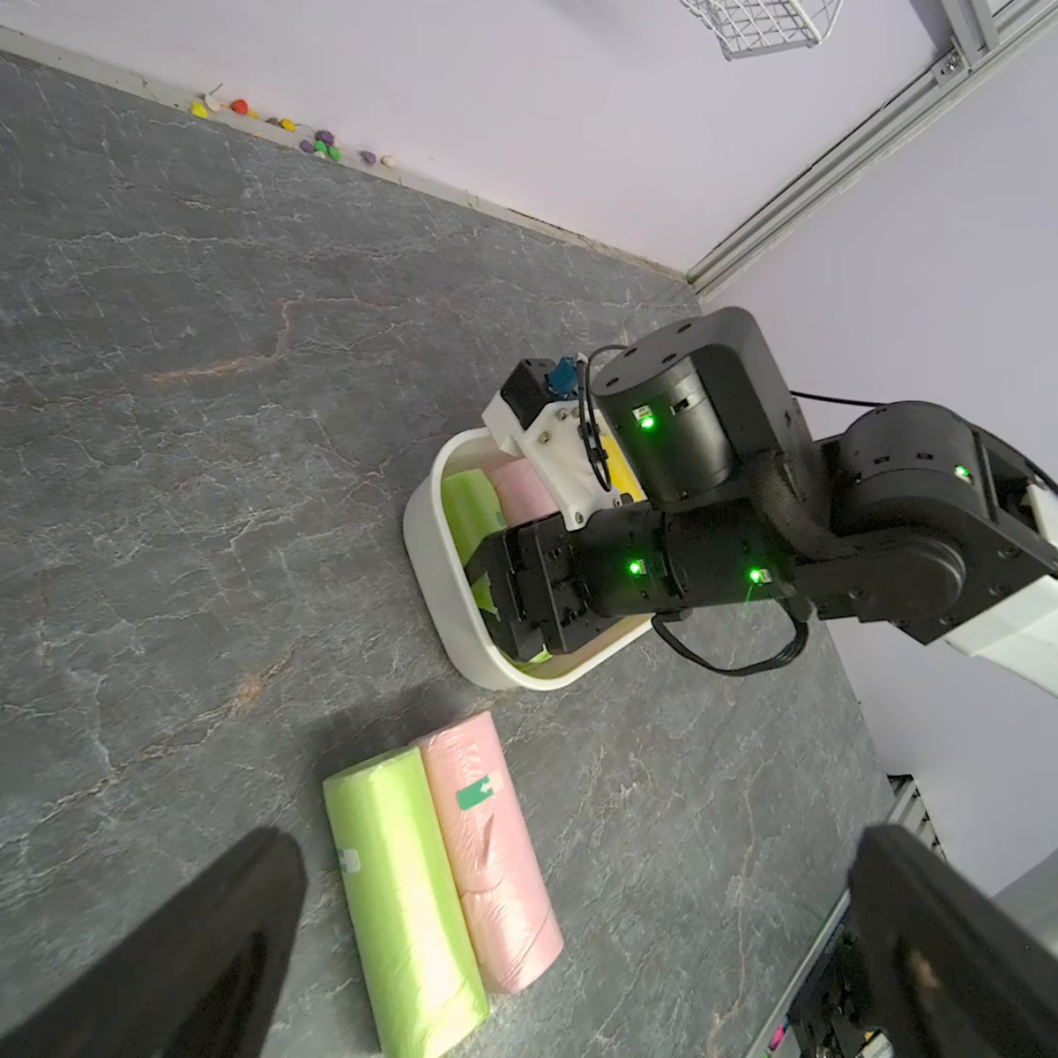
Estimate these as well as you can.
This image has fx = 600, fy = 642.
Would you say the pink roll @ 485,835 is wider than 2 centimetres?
yes
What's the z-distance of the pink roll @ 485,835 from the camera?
32.0 centimetres
